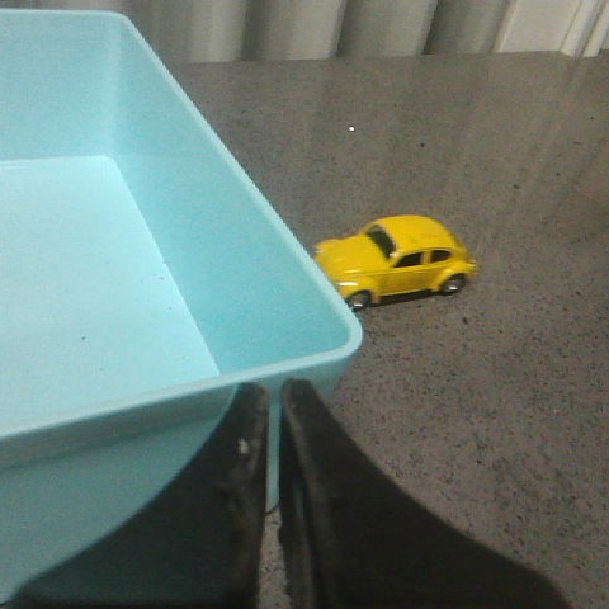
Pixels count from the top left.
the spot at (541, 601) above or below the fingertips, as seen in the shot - below
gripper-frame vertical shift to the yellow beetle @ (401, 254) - 38 mm down
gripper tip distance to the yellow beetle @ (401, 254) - 251 mm
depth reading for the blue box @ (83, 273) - 336 mm
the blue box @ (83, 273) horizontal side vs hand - left
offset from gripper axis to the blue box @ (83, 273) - 99 mm left, then 43 mm down
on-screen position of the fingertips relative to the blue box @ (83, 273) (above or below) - below
